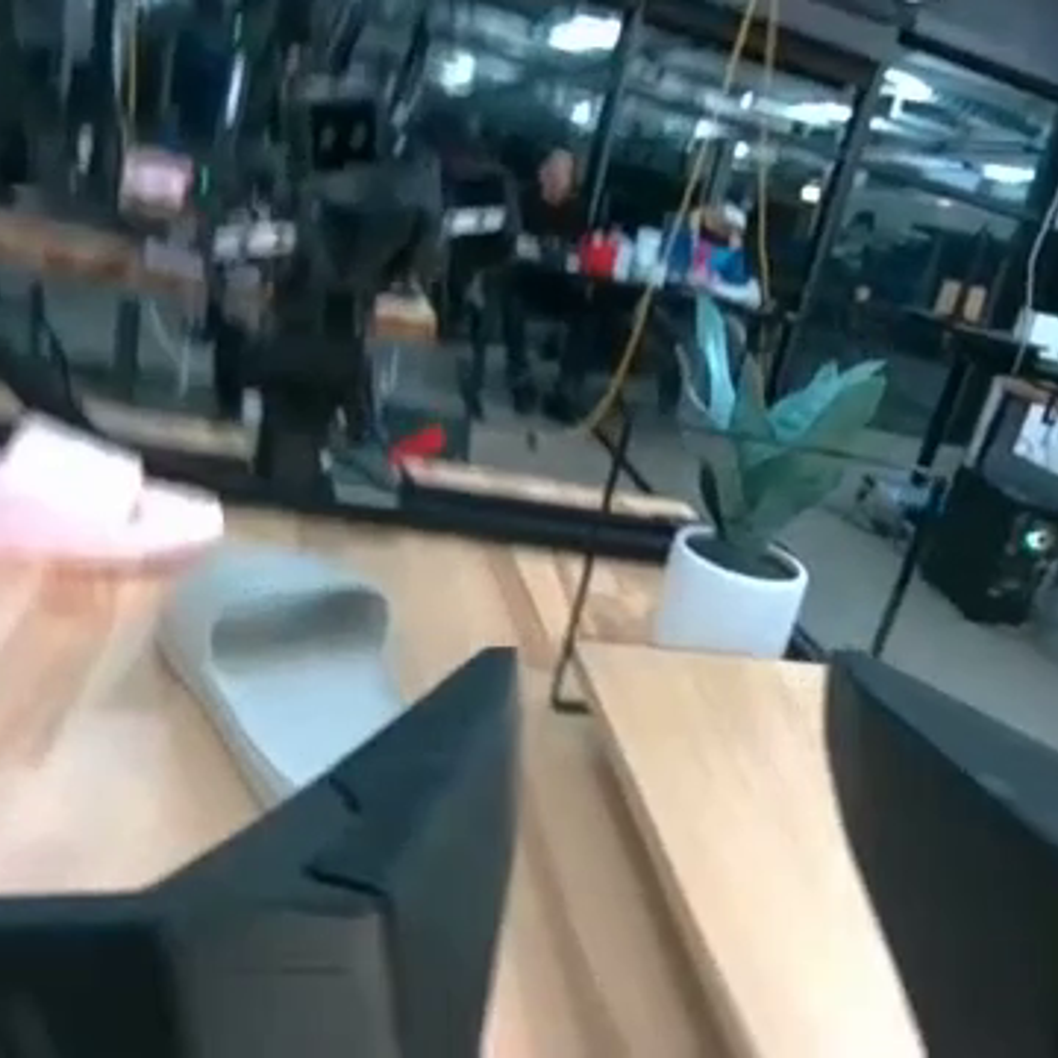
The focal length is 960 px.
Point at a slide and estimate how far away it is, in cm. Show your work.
Location: (274, 621)
Edge pixels: (204, 707), (377, 590)
Apparent size = sqrt((377 - 204)^2 + (707 - 590)^2) = 209 px
Actual size: about 10.3 cm
Distance from the camera = focal length * actual size / apparent size = 960 * 10.3 / 209 = 47.3 cm
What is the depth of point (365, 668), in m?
0.500
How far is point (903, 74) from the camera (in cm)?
453.6
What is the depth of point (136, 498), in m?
0.615
